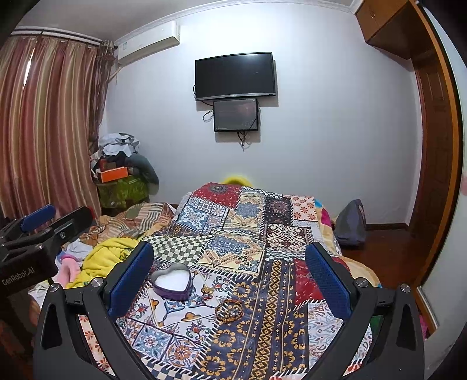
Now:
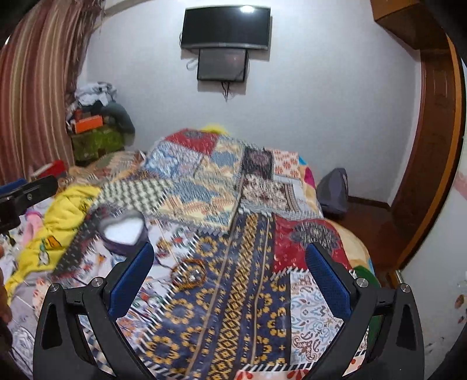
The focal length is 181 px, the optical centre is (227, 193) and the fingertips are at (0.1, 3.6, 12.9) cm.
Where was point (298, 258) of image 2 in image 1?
[314, 292]
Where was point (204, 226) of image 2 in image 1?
[238, 274]
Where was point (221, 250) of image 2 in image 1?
[253, 291]
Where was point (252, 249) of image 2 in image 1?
[278, 289]
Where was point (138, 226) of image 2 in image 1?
[185, 277]
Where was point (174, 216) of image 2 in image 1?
[213, 267]
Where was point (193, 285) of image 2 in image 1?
[234, 319]
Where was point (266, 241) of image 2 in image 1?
[288, 281]
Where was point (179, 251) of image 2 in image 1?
[220, 294]
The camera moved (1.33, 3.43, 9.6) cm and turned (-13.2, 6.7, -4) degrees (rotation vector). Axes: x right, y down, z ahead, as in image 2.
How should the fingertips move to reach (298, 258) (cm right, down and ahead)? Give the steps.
In image 1: (314, 292)
Lens distortion: too large to triangulate
Estimated depth ≈ 27.6 cm
Right of the camera ≈ 12.0 cm
Down from the camera ≈ 11.0 cm
From the fingertips = (right, down, depth) − fingertips = (12.0, 11.0, 27.6) − (0.1, 3.6, 12.9) = (11.9, 7.4, 14.7) cm
Is that point where the fingertips would close? no
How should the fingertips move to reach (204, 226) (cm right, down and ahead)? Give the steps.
In image 1: (238, 274)
Lens distortion: small
With the camera's turn undone = (238, 274) rotated by (13.2, -6.7, 4) degrees = (213, 228)
Shift in x = 213 − 204 = 9 px, too small to triangulate
Estimated depth ≈ 35.4 cm
Right of the camera ≈ -4.6 cm
Down from the camera ≈ 6.7 cm
From the fingertips = (right, down, depth) − fingertips = (-4.6, 6.7, 35.4) − (0.1, 3.6, 12.9) = (-4.7, 3.1, 22.5) cm
Is that point where the fingertips would close? no
